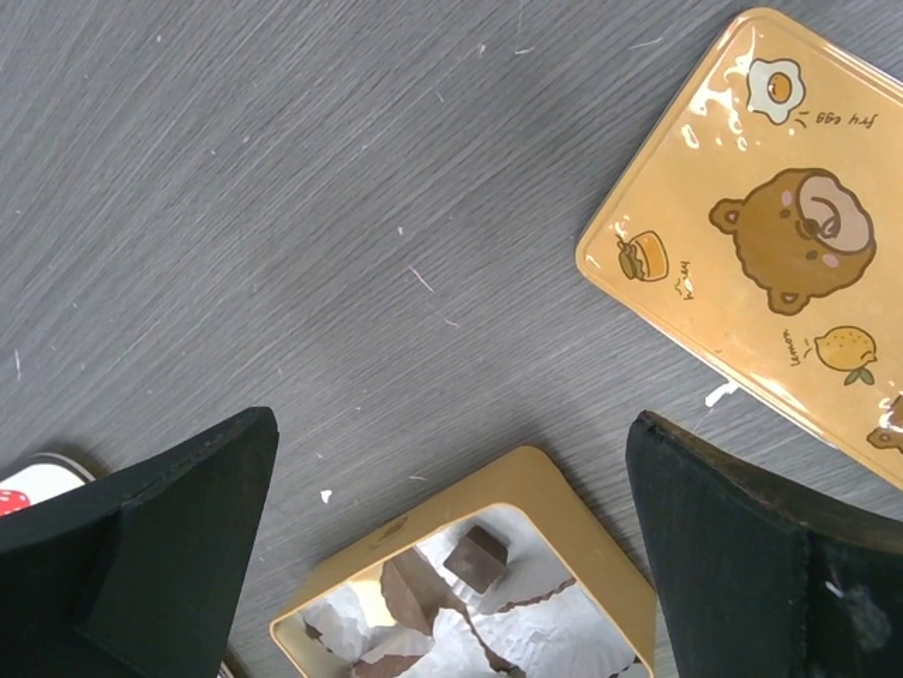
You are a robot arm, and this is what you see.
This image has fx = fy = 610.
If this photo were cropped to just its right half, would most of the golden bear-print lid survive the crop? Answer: yes
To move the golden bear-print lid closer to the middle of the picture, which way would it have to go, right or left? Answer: left
